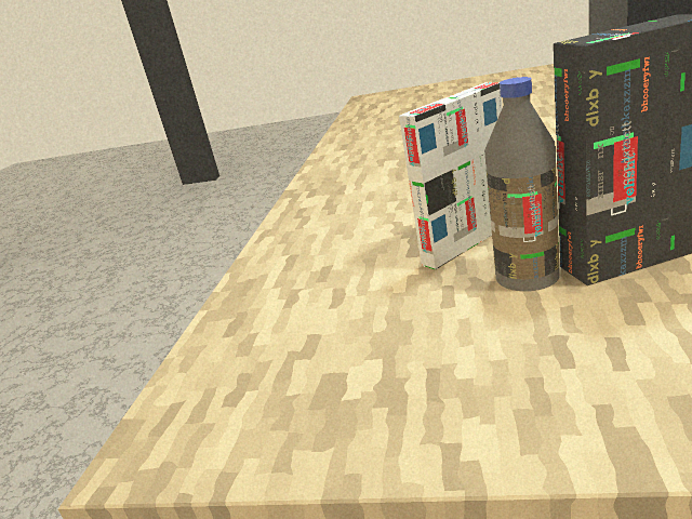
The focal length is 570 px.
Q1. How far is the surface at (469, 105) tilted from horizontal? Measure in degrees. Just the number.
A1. 90

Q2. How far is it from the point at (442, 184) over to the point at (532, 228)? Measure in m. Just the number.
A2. 0.13

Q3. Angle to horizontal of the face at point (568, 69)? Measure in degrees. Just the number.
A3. 90

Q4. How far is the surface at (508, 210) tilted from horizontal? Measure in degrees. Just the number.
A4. 90

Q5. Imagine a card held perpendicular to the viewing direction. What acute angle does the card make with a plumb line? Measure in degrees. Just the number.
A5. 25

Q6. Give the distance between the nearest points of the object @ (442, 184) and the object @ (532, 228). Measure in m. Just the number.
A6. 0.07

